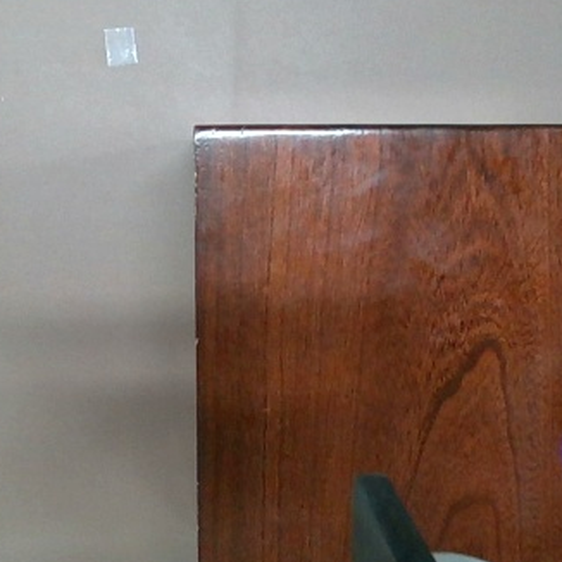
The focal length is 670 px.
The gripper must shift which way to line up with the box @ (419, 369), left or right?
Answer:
right
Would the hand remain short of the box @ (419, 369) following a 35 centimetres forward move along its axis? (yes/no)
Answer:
no
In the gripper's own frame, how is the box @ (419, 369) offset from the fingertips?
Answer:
right by 12.7 centimetres; down by 2.6 centimetres; forward by 19.1 centimetres
